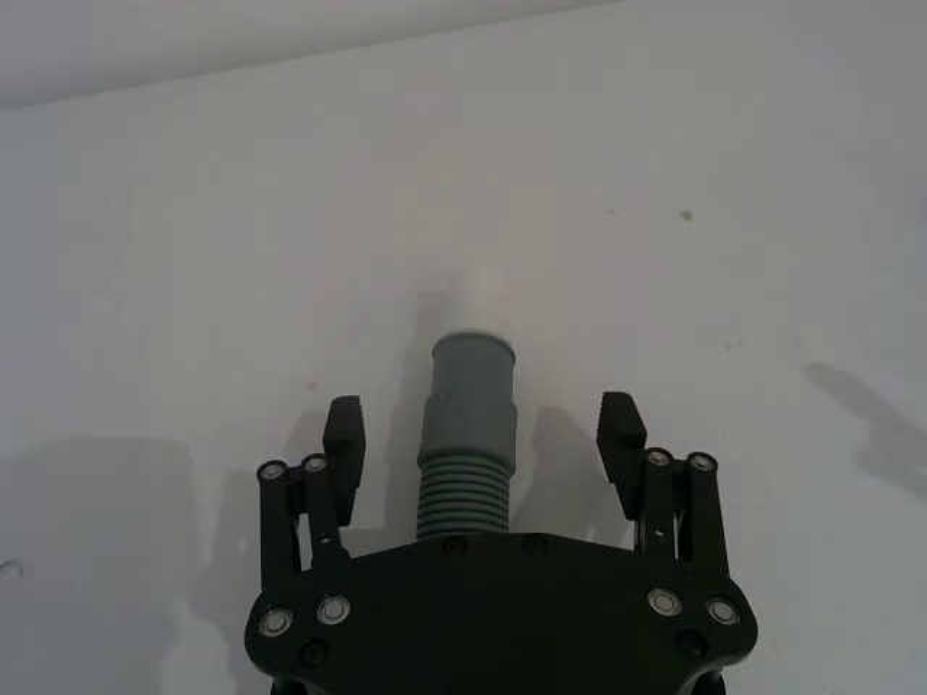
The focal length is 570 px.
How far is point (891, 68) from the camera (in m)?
0.333
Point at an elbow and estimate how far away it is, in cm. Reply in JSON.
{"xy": [467, 469], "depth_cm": 14.7}
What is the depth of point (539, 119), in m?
0.269
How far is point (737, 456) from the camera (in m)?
0.185
